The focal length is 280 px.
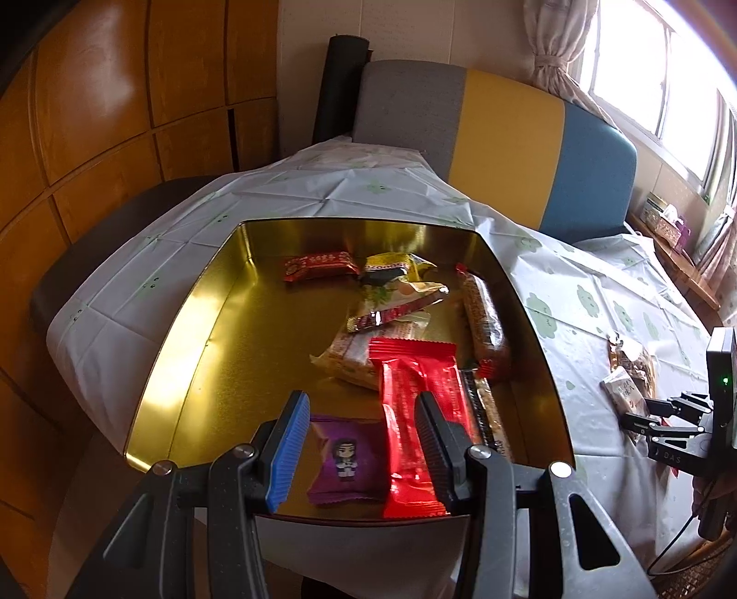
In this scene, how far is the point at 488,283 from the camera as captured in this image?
10.41 inches

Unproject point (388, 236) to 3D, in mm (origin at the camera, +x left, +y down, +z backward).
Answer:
(-30, -95, -305)

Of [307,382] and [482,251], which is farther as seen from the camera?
[482,251]

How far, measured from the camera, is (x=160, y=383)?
0.16m

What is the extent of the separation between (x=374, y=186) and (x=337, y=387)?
40.9cm

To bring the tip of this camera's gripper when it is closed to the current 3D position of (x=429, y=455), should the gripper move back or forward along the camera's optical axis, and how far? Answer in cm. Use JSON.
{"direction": "back", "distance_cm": 4.1}

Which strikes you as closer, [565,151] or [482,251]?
[482,251]

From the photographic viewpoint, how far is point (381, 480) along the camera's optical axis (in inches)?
5.42

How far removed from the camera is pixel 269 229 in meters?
0.29

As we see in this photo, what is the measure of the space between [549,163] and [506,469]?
107.0 cm

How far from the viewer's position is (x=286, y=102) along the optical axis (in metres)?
1.07

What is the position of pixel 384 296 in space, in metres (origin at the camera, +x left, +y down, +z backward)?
(-0.017, -0.019, -0.212)

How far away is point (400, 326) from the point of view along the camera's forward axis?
22.2 cm

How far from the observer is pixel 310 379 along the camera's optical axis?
0.22 metres

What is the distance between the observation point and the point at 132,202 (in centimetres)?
52.3

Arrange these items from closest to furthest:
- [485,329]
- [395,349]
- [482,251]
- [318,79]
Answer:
[395,349]
[485,329]
[482,251]
[318,79]

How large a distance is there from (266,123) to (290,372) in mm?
1364

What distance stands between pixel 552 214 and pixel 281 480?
1115 mm

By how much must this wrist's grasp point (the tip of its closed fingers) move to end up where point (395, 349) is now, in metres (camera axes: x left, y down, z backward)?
(-0.022, -0.017, -0.053)

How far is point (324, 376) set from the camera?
218 mm

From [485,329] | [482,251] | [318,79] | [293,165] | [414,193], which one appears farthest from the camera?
[318,79]

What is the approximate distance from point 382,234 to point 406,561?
30.2 cm

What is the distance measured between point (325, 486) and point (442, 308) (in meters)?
0.20

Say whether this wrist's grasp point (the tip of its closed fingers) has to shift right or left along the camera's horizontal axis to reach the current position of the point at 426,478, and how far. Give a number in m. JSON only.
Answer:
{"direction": "right", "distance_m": 0.035}

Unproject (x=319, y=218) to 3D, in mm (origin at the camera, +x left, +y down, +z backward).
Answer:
(46, -112, -291)

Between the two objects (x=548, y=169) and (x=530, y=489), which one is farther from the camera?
(x=548, y=169)

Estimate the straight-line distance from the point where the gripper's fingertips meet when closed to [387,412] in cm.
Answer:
3.2
